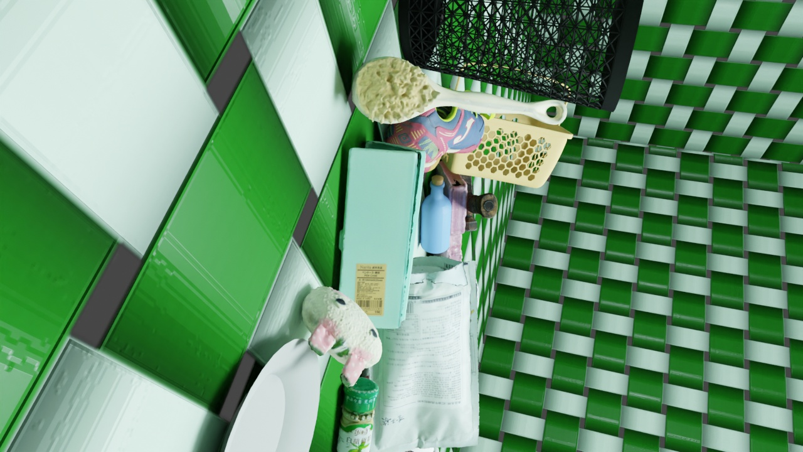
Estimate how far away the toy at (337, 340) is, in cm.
51.4
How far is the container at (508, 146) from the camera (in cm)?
90.0
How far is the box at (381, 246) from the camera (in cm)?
57.2
